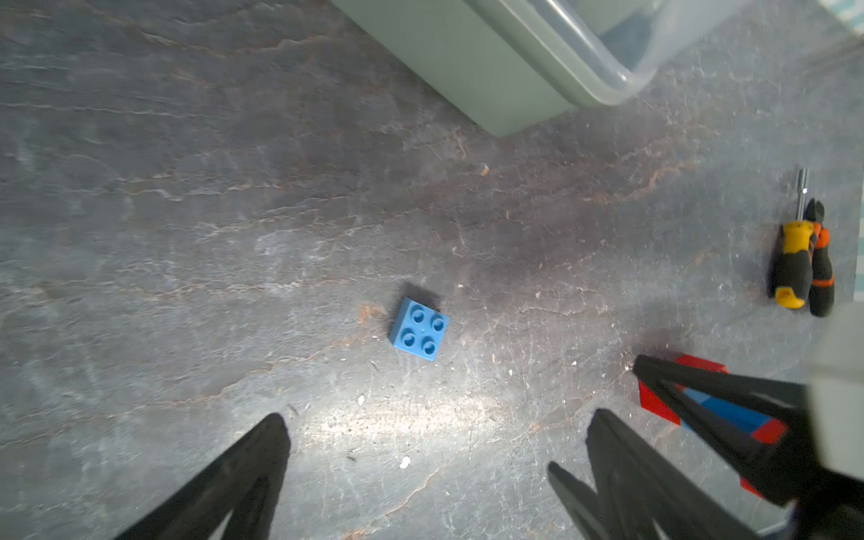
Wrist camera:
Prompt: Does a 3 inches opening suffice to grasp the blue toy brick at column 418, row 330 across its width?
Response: Yep

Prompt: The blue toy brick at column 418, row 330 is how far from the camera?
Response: Depth: 8.2 inches.

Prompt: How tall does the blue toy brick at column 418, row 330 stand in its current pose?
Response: Its top is 0.9 inches up.

